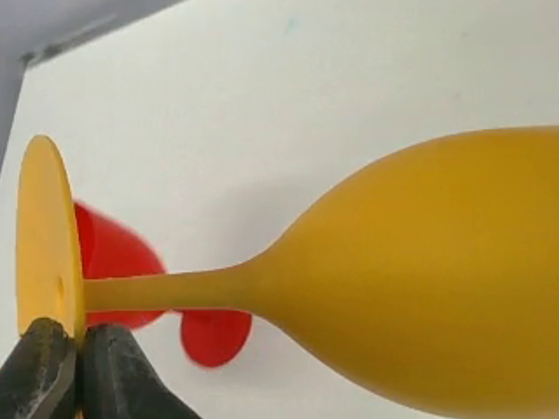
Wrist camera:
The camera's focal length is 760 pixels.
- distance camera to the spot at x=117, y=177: 752 mm
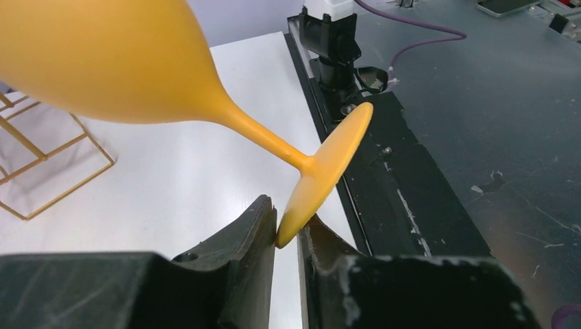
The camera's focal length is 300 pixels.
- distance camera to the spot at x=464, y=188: 403 mm
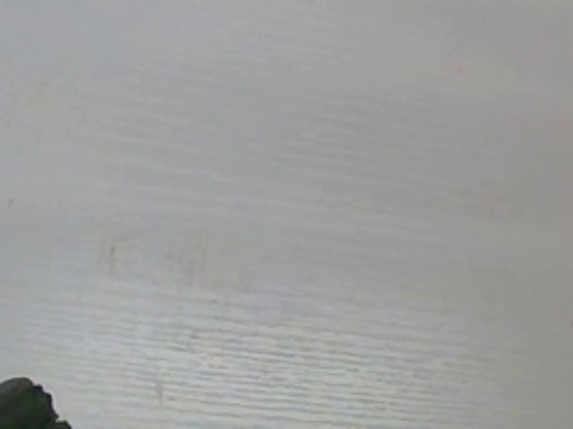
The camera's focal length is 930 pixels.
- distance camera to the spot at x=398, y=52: 343 mm
